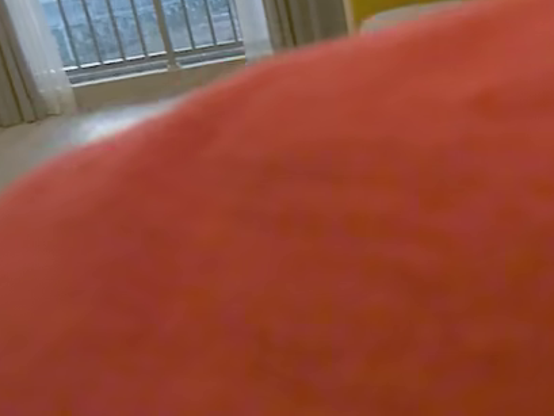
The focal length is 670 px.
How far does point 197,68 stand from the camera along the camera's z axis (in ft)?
11.956

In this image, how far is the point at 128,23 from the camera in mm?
3650

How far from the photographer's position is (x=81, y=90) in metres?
3.653

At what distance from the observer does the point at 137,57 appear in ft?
12.176
